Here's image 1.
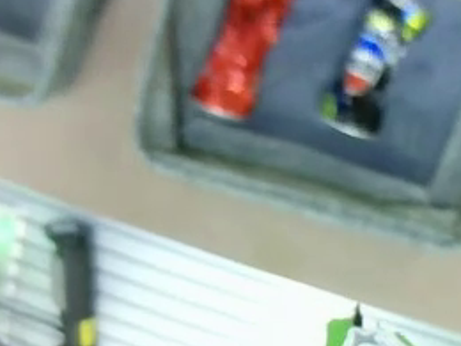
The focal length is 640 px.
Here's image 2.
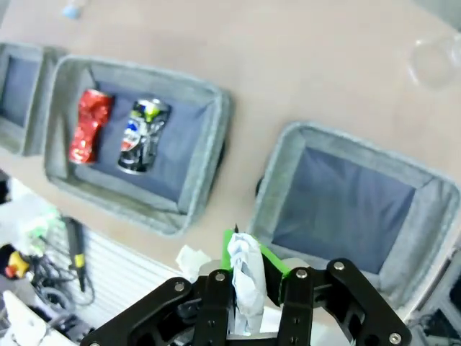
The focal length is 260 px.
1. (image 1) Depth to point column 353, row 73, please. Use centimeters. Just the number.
47.5
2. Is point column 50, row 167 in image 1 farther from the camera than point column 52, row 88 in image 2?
Yes
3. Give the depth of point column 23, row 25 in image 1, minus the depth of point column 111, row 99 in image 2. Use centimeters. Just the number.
15.1
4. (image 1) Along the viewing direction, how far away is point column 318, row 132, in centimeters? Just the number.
53.9
